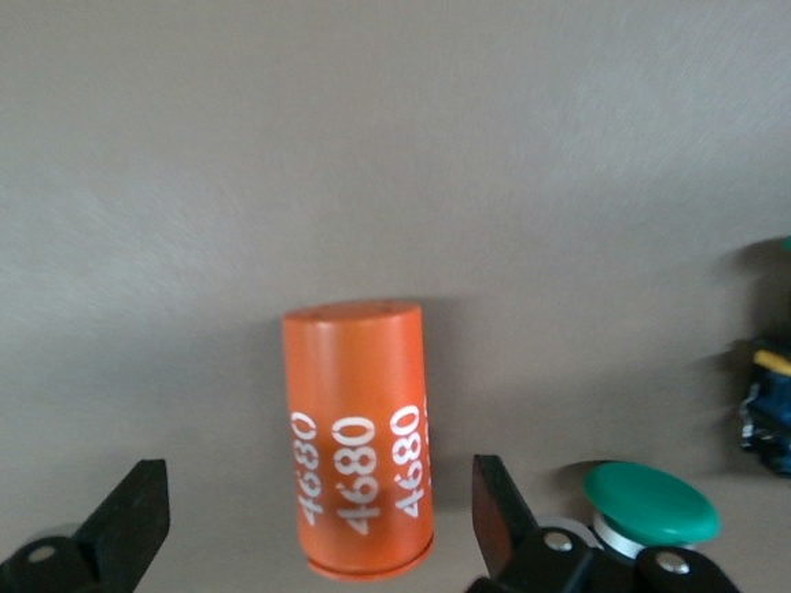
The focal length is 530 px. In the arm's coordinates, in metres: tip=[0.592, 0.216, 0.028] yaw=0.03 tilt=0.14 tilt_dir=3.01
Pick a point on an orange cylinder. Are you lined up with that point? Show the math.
Orange cylinder: at (357, 450)
Going straight down, the gripper lands at: (322, 470)
Error right in the image ≈ 0.011 m
Error up in the image ≈ 0.008 m
Image right, in the arm's axes = (cos(yaw), sin(yaw)) = (cos(0.03), sin(0.03)) = (1.000, 0.030)
Image up, in the arm's axes = (-sin(yaw), cos(yaw)) = (-0.030, 1.000)
Move = error right × image right + error up × image up = 0.011 × (1.000, 0.030) + 0.008 × (-0.030, 1.000) = (0.011, 0.008) m
Target = tip + move = (0.592, 0.216) + (0.011, 0.008) = (0.603, 0.224) m
Length of the move = √(0.011² + 0.008²) = 0.014 m
Lined up (within 0.02 m)? 0.014 < 0.02, so yes
